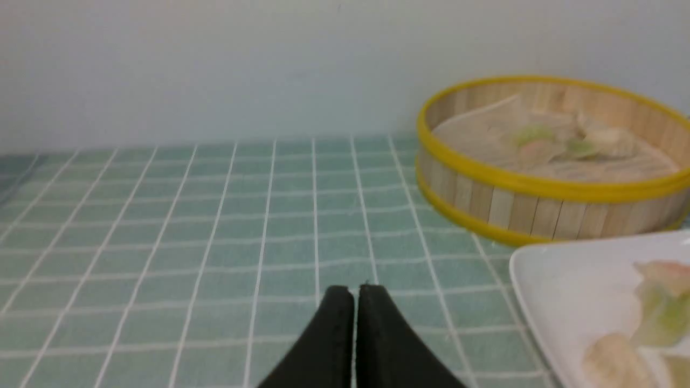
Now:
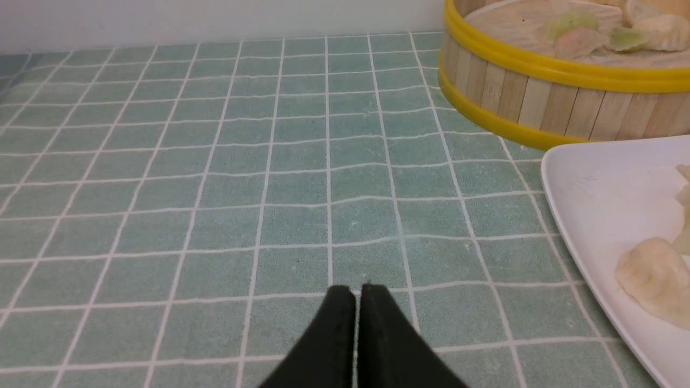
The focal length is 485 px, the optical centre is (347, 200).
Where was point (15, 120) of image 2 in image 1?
[22, 219]
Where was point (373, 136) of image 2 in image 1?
[358, 232]
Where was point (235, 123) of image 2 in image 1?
[230, 221]
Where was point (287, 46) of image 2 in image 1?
[278, 147]
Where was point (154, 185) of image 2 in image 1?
[153, 280]
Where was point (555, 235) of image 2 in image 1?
[525, 327]
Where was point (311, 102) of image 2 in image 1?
[300, 200]
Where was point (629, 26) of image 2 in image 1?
[583, 136]
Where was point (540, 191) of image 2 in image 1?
[511, 286]
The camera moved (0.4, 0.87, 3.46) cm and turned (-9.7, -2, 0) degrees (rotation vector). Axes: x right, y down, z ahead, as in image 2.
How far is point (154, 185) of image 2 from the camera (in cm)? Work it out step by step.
Same point in image 1: (153, 280)
Lens distortion: small
Without the rotation = (153, 280) rotated by (9.7, 2, 0) degrees = (175, 197)
Shift in x = 175 - 154 = 21 px
Pixels from centre = 175 - 347 = -172 px
Depth = (focal length · move right - pixels from centre · move ahead) / shift = (485 · 0.4 - (-172) · 3.46) / 21 = (194 - (-595.12)) / 21 = 789.12 / 21 = 37.6 cm
